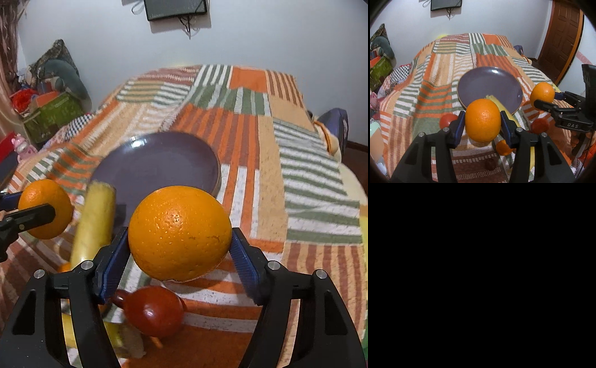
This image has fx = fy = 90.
[request] What's the range from the camera to the spot at pixel (x=508, y=56), in cm? A rough figure will do. Return JSON.
[reply] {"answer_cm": 44}
[request] What's the range from the camera to the purple plate near (x=469, y=85), in cm? A rough figure will do. Return JSON.
[reply] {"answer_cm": 25}
[request] What's the range from the camera to the spot at pixel (x=482, y=154), in cm? A rough figure will do. Return JSON.
[reply] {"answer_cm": 14}
[request] What's the range from the camera to the spot at pixel (x=506, y=106), in cm? A rough figure will do. Return JSON.
[reply] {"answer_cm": 22}
